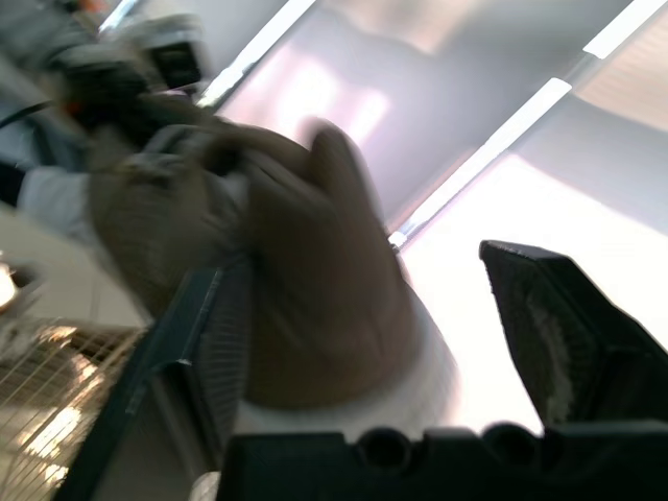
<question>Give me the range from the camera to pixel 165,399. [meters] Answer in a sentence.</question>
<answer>The camera sees pixel 165,399 at a depth of 0.065 m.</answer>
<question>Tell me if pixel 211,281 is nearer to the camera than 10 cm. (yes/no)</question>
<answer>yes</answer>
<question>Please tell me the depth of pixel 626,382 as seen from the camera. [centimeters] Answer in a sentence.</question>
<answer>Pixel 626,382 lies at roughly 6.4 cm from the camera.</answer>
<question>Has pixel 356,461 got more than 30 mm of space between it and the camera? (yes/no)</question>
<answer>yes</answer>
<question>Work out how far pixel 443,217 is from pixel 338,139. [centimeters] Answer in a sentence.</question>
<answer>The straight-line distance between pixel 443,217 and pixel 338,139 is 99.0 cm.</answer>
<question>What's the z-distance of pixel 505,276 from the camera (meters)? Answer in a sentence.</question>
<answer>The camera sees pixel 505,276 at a depth of 0.094 m.</answer>
